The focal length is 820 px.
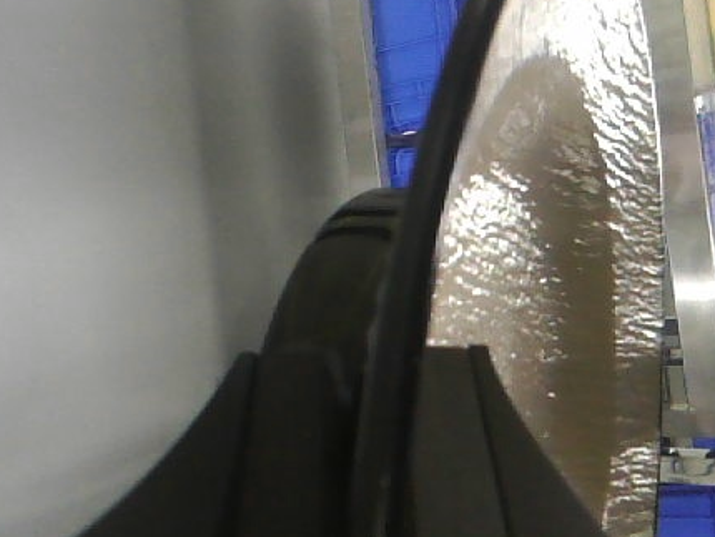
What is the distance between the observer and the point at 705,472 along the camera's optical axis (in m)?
1.102

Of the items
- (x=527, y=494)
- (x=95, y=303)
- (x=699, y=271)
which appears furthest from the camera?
(x=95, y=303)

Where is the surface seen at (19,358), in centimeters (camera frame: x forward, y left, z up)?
(121.2, 49.0, -13.0)

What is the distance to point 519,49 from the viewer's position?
6.08 inches

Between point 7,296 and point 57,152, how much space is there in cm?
24.3

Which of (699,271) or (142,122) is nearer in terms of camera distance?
(699,271)

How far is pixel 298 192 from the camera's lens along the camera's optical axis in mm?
1881

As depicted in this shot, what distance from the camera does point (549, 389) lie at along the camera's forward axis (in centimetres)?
22.3

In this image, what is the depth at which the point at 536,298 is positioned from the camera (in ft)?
0.686

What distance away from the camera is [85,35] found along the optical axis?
4.433ft

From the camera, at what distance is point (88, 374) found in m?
1.322

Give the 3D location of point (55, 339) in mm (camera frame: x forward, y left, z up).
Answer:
(1269, 459, -109)

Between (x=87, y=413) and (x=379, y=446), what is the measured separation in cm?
131.7

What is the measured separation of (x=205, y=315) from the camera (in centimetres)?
157.9

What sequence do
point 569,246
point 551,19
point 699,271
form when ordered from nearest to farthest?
point 551,19
point 569,246
point 699,271

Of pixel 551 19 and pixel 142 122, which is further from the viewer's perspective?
pixel 142 122

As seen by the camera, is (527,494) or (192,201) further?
(192,201)

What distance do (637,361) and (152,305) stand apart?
1275 millimetres

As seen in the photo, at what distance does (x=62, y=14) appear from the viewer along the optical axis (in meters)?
1.310

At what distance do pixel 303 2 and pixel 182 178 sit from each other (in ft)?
2.201

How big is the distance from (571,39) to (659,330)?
0.122 metres

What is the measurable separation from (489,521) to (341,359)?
37mm

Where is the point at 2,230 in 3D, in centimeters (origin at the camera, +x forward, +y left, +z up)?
(119.6, 51.4, 5.6)
